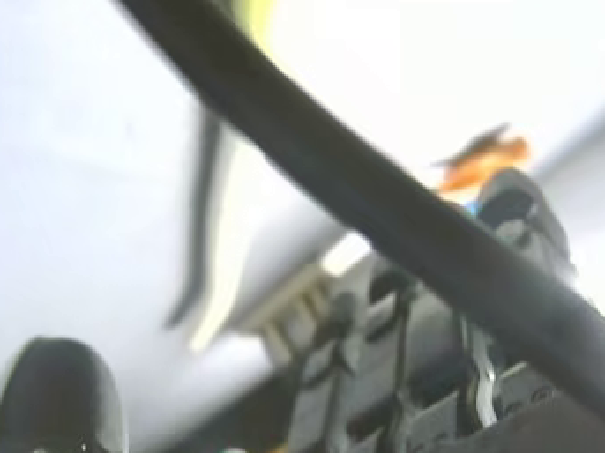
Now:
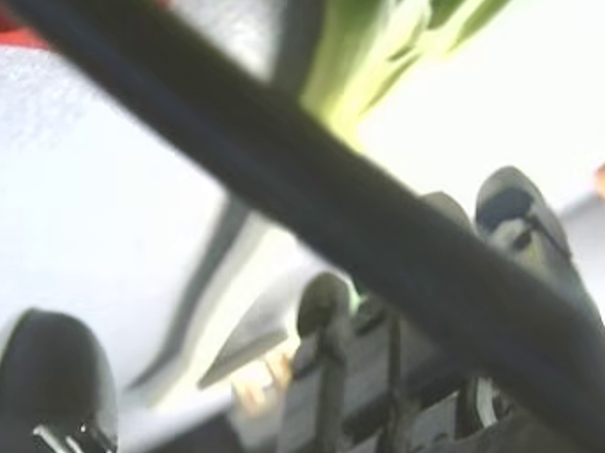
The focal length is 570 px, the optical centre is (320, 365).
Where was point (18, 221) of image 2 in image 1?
[1, 88]
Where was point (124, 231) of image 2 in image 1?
[107, 110]
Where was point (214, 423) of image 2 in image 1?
[268, 387]
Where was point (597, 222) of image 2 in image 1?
out of view
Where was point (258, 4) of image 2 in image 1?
out of view
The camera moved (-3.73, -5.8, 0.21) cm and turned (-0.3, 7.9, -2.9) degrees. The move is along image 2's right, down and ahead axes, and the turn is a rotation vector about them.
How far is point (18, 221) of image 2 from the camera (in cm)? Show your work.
In image 1: (1, 88)
Lens distortion: small
With the camera's turn undone = (1, 88) rotated by (0.3, -7.9, 2.9) degrees = (-96, 39)
Parallax in y = 39 - 221 = -182 px
Pixels from centre = 39 - 365 = -326 px
Depth = (focal length * move down - pixels from centre * move ahead) / parallax = (570 * (-5.8) - (-326) * 0.21) / (-182) = (-3306 - (-68.46)) / (-182) = -3237.54 / (-182) = 17.8 cm
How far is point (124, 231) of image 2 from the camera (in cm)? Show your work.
In image 1: (107, 110)
Lens distortion: small
With the camera's turn undone = (107, 110) rotated by (0.3, -7.9, 2.9) degrees = (26, 77)
Parallax in y = 77 - 231 = -154 px
Pixels from centre = 77 - 365 = -288 px
Depth = (focal length * move down - pixels from centre * move ahead) / parallax = (570 * (-5.8) - (-288) * 0.21) / (-154) = (-3306 - (-60.48)) / (-154) = -3245.52 / (-154) = 21.1 cm
